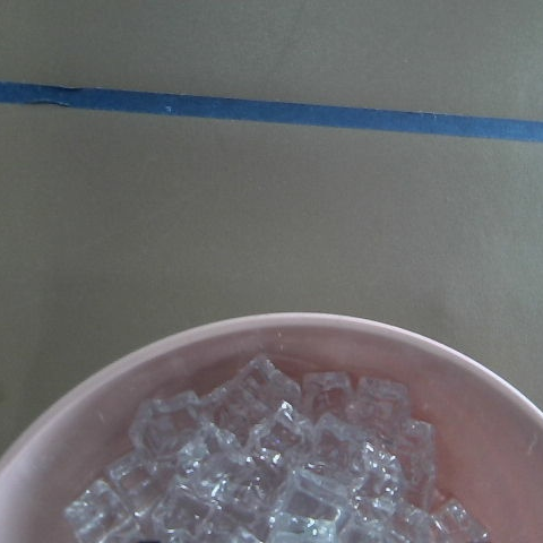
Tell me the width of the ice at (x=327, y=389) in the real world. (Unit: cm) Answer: Around 1.9 cm
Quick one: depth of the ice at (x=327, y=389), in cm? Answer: Around 20.4 cm
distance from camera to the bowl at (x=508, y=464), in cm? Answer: Around 17.9 cm
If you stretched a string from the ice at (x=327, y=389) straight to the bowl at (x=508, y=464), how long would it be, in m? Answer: Around 0.067 m
